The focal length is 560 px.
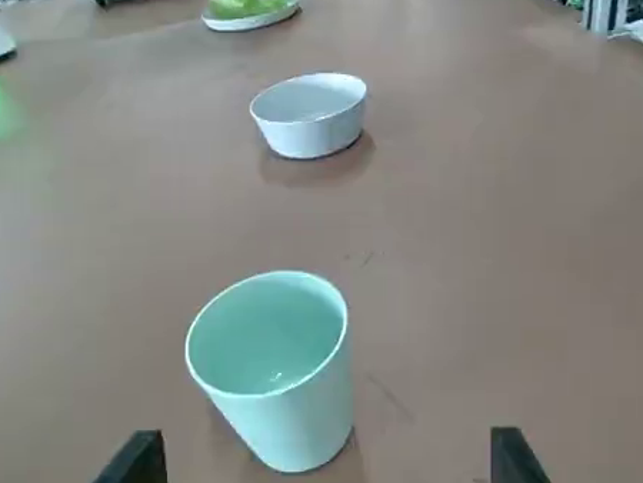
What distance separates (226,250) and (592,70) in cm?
46.1

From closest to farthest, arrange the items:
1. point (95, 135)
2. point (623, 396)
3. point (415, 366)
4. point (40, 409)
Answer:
point (623, 396)
point (415, 366)
point (40, 409)
point (95, 135)

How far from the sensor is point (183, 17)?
3.658 ft

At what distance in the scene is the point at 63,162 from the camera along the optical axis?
25.83 inches

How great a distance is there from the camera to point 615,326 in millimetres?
322

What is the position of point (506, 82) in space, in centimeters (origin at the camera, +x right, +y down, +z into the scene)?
(21.3, -18.4, 62.0)

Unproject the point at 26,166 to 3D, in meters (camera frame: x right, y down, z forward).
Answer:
(-0.340, -0.087, 0.663)

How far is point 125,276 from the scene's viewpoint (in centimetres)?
45.5

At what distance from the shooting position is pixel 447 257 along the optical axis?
0.401 meters

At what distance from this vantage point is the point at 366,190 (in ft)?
1.612

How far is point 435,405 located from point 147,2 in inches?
49.87

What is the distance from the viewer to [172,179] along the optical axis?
0.574 m

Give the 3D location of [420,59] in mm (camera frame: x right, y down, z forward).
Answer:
(132, -241, 721)

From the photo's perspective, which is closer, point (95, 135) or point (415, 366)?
point (415, 366)

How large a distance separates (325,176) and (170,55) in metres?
0.531

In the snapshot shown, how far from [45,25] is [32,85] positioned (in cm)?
44.6

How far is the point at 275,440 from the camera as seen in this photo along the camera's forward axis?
0.859 ft

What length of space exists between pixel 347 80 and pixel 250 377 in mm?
373

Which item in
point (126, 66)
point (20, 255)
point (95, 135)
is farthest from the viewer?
point (126, 66)

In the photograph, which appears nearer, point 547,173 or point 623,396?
point 623,396

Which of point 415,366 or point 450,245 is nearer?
point 415,366

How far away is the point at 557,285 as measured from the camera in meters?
0.357

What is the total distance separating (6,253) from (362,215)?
1.060ft
